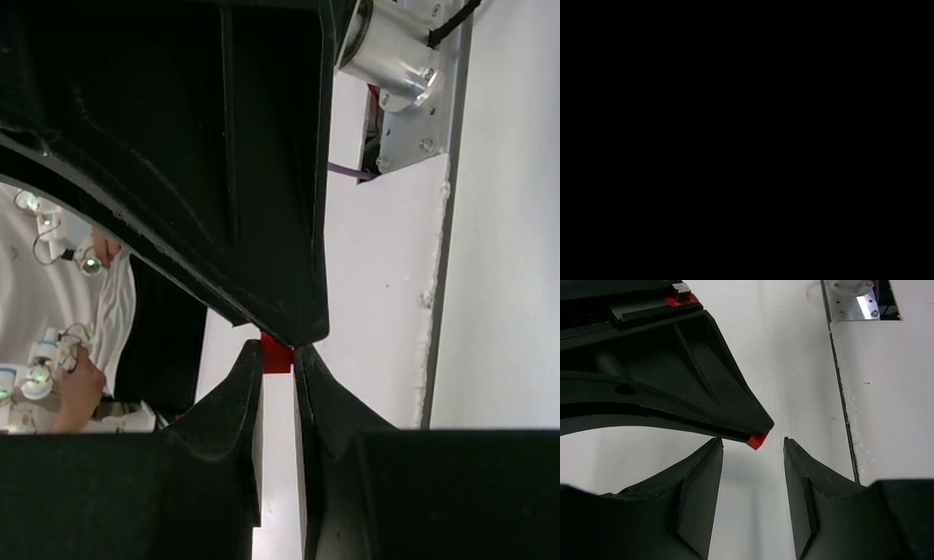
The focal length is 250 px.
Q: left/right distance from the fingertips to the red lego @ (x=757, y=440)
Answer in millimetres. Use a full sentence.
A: Measured left/right from the fingertips, the red lego @ (x=757, y=440) sits 3 mm right.
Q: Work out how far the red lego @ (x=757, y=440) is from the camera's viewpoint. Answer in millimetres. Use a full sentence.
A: As far as I can tell, the red lego @ (x=757, y=440) is 148 mm from the camera.
